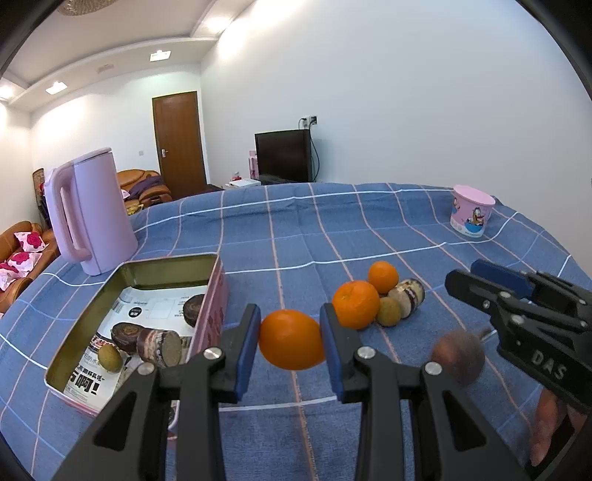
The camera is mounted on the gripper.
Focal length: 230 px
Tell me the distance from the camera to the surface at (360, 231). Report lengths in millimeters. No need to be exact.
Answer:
384
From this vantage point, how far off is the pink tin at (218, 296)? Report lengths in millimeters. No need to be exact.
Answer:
211
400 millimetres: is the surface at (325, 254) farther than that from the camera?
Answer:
no
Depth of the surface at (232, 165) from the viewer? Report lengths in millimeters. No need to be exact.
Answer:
3048
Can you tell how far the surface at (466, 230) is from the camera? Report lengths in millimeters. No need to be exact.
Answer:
354
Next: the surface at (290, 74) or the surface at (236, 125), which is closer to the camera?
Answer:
surface at (290, 74)
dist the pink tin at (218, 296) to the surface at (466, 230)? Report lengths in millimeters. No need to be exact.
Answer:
460
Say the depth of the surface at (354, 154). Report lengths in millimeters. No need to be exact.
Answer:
1367
